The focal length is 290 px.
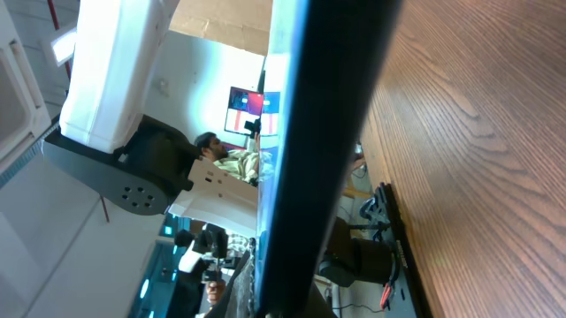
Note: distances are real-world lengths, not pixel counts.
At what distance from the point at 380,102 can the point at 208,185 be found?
448 millimetres

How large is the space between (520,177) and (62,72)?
4564 mm

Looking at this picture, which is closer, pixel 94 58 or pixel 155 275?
pixel 94 58

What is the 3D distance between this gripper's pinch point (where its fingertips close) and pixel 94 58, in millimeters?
223

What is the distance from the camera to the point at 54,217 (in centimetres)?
371.9

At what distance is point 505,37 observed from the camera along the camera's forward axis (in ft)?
1.13

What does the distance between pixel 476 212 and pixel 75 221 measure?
197.22 inches

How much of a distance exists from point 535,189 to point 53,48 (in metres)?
3.79

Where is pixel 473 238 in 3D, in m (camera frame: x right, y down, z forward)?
(0.221, 0.093, 0.324)

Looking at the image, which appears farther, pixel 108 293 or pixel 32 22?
pixel 108 293

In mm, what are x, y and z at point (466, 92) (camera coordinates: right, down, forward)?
(252, -89, 385)

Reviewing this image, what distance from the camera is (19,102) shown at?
293.0 cm

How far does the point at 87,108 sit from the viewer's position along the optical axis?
0.25 meters

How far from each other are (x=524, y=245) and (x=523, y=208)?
0.03m

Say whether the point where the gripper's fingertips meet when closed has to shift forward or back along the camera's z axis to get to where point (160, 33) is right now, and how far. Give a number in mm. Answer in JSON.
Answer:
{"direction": "forward", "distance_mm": 137}

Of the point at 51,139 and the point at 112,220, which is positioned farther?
the point at 112,220

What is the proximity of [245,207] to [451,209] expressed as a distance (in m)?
0.26

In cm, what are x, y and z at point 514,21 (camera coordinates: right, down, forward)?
(27.8, -16.2, 33.7)

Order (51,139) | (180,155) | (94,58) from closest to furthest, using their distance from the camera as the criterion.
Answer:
(94,58), (51,139), (180,155)

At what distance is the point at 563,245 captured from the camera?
0.789 ft

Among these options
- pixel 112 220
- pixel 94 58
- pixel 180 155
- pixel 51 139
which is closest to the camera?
pixel 94 58

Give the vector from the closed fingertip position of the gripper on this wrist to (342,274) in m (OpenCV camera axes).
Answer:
(0.090, 0.133, 0.317)

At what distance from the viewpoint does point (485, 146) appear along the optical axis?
33.8cm

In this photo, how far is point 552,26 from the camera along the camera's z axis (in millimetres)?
293

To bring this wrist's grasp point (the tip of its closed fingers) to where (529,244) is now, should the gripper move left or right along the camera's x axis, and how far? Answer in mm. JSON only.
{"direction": "right", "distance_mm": 233}

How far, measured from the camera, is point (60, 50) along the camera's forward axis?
114.93 inches

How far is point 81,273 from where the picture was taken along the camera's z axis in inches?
158.58
